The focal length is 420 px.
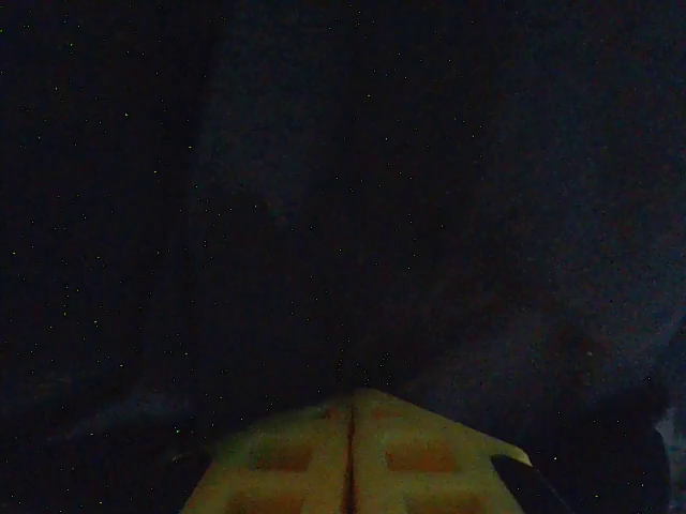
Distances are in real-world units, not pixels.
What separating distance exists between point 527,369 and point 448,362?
24mm

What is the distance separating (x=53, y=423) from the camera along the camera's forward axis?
7.1 cm

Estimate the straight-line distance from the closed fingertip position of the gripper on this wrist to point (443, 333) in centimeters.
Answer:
2.7

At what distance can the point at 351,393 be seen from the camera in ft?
0.280

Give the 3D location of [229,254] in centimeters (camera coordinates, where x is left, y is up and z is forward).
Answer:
(1.9, 0.0, 7.2)

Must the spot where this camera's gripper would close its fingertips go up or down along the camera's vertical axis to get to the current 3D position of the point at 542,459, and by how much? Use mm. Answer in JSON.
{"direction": "down", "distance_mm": 25}

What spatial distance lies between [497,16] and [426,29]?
1.3 cm

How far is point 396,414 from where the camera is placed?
0.076m

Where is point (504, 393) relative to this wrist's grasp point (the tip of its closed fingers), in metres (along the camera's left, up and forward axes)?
(-0.041, -0.002, 0.016)

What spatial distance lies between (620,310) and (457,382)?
0.046 m

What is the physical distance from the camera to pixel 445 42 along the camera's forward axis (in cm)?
7.1

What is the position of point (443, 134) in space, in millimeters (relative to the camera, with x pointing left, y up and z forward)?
(-19, 23, 78)

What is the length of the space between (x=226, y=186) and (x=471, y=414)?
8.6 cm

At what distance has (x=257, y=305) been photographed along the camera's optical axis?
77 millimetres

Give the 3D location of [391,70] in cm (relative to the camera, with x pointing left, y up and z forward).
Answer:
(-0.8, 3.2, 7.1)

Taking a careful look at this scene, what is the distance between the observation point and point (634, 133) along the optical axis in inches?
3.50

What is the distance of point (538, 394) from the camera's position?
11.1cm

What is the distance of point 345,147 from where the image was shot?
0.074 m

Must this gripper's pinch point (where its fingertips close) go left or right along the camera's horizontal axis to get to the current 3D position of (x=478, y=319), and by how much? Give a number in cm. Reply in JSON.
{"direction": "right", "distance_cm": 3.0}

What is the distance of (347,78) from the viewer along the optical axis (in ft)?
0.228

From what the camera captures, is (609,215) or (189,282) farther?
(609,215)

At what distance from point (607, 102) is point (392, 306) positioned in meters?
0.061

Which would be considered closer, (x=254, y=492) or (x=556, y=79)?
(x=254, y=492)

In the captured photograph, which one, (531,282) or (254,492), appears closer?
(254,492)
